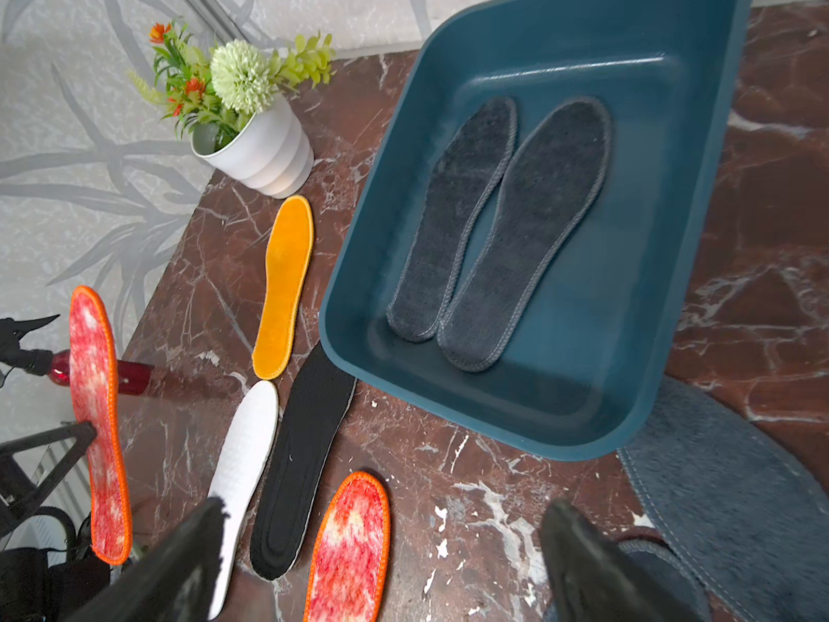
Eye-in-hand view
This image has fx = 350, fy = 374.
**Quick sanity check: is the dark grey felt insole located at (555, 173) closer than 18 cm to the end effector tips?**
no

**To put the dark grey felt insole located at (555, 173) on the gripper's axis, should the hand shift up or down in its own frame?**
up

